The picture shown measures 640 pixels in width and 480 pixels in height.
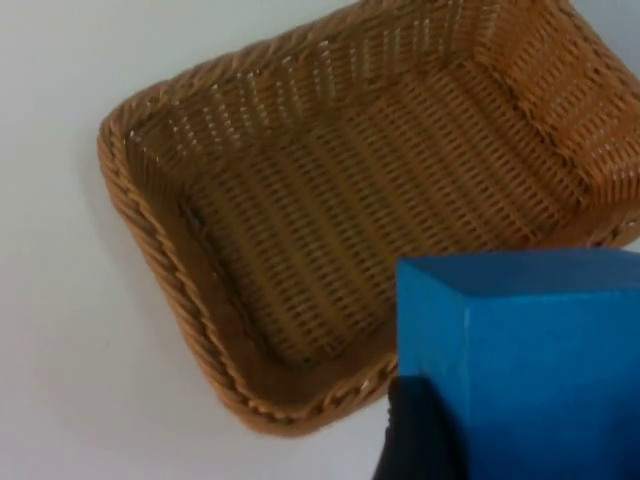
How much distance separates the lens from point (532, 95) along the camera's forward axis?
40.7cm

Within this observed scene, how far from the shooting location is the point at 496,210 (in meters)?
0.38

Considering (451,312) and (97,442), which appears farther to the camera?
(97,442)

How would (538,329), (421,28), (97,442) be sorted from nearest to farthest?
(538,329) → (97,442) → (421,28)

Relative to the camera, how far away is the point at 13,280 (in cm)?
34.7

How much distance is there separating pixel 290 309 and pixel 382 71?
6.57 inches

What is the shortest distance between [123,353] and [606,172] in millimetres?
306

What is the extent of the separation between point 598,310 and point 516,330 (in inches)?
0.51

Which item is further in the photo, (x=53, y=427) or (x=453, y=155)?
(x=453, y=155)

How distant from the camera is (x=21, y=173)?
1.221 ft

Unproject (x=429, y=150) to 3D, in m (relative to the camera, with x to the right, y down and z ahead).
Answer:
(0.068, -0.065, 0.395)

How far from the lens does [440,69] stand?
0.42 metres

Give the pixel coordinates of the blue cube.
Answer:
(526, 360)

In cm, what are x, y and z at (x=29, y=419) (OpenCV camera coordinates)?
(-15.2, 8.7, 32.0)

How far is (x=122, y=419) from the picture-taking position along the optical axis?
0.33m

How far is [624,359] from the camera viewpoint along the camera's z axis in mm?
95

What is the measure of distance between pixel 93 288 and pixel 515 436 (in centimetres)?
30.2

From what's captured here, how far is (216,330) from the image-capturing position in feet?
0.93
